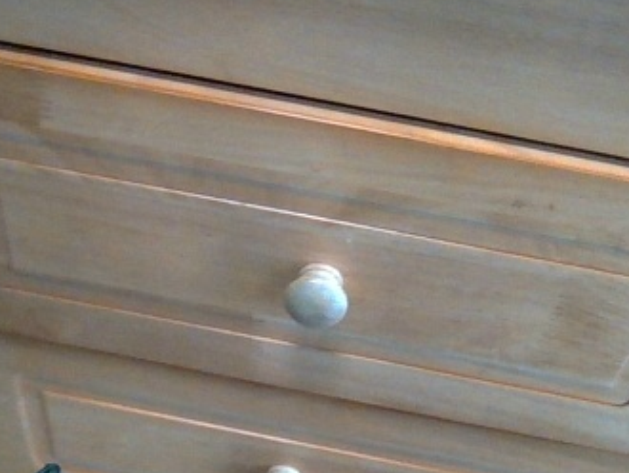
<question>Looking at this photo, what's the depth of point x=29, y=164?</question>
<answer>28.8 centimetres</answer>
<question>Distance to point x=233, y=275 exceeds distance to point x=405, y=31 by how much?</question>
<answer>7.5 centimetres</answer>
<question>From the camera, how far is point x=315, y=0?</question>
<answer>23.1 centimetres</answer>
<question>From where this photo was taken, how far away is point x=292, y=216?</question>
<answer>28.8 centimetres</answer>
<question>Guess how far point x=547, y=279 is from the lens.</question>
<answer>29.1 centimetres</answer>
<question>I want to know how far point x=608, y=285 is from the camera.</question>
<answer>28.9 centimetres</answer>
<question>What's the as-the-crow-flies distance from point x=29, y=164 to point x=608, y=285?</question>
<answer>22.4 centimetres</answer>
